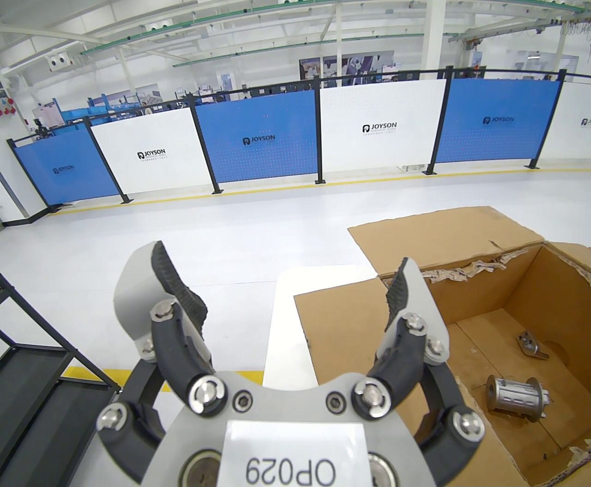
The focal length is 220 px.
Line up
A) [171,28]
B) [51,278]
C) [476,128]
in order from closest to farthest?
1. [51,278]
2. [476,128]
3. [171,28]

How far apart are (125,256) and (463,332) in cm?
240.8

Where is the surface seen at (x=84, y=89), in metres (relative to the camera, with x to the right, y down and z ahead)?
(-7.430, -5.836, 7.322)

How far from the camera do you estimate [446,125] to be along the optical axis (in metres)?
2.489

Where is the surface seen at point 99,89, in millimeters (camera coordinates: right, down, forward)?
(-6847, -5828, 7410)

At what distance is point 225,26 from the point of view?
6.884 metres

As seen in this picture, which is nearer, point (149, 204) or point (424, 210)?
point (424, 210)

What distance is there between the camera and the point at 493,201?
7.140 feet

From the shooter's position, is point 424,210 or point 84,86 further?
point 84,86

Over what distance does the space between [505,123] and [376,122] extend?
1585mm

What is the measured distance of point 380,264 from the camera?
31.4 centimetres

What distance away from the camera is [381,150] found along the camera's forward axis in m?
2.692

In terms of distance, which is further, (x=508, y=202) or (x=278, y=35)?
(x=278, y=35)

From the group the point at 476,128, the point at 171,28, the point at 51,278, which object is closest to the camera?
the point at 51,278

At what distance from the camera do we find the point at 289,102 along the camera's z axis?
2.432 meters

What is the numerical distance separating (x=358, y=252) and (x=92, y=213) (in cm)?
355.9

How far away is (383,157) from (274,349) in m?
2.967

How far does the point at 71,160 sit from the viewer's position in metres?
2.845

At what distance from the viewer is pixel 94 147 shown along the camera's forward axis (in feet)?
9.030

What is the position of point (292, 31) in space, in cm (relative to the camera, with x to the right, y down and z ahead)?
(17.3, -749.5, 716.7)

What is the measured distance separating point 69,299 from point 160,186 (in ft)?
6.437

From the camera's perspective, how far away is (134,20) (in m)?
5.907

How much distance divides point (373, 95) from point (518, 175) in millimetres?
2233
